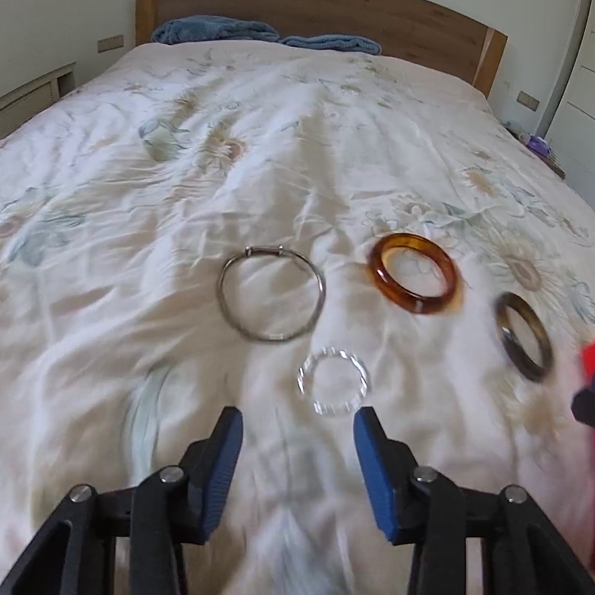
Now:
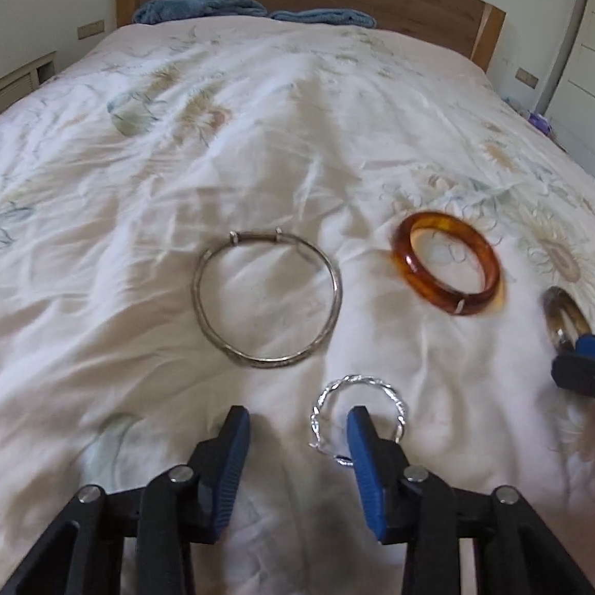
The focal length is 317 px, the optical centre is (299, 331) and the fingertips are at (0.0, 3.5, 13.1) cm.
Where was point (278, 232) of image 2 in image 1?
[280, 248]
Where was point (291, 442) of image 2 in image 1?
[283, 393]
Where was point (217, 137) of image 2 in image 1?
[234, 167]
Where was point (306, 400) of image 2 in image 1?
[296, 366]
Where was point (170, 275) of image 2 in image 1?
[203, 274]
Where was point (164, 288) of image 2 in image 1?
[199, 283]
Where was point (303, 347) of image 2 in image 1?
[295, 329]
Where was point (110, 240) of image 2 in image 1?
[153, 247]
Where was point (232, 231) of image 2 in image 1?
[247, 246]
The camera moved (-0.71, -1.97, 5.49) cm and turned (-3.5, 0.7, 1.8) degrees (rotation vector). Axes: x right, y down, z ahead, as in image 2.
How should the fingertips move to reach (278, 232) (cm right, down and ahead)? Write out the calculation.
Match in image 1: (280, 248)
Lens distortion: small
With the camera's turn undone = (280, 248) rotated by (3.5, -0.7, -1.8) degrees = (273, 228)
Shift in x = 273 - 278 = -5 px, too small to triangulate
Depth ≈ 15.6 cm
Right of the camera = (x - centre x) · depth / focal length = (278 - 299) · 15.6 / 317 = -1.0 cm
Down from the camera = (y - centre y) · depth / focal length = (232 - 331) · 15.6 / 317 = -4.9 cm
From the fingertips = (right, down, depth) - fingertips = (-1.0, -4.9, 15.6) - (0.0, 3.5, 13.1) = (-1.0, -8.4, 2.5) cm
Is that point where the fingertips would close? no
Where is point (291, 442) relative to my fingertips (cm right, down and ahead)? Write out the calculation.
Match in image 1: (283, 393)
Lens distortion: small
With the camera's turn undone = (283, 393) rotated by (3.5, -0.7, -1.8) degrees = (281, 374)
Shift in y = 374 - 442 = -68 px
Pixels from centre = 374 - 331 = 43 px
Depth = (focal length · move down - pixels from centre · move ahead) / shift = (317 · (-1.97) - 43 · 5.49) / (-68) = (-624.49 - 236.07) / (-68) = -860.56 / (-68) = 12.7 cm
Right of the camera ≈ -0.3 cm
Down from the camera ≈ 4.6 cm
From the fingertips = (right, down, depth) - fingertips = (-0.3, 4.6, 12.7) - (0.0, 3.5, 13.1) = (-0.3, 1.1, -0.4) cm
Is that point where the fingertips would close? yes
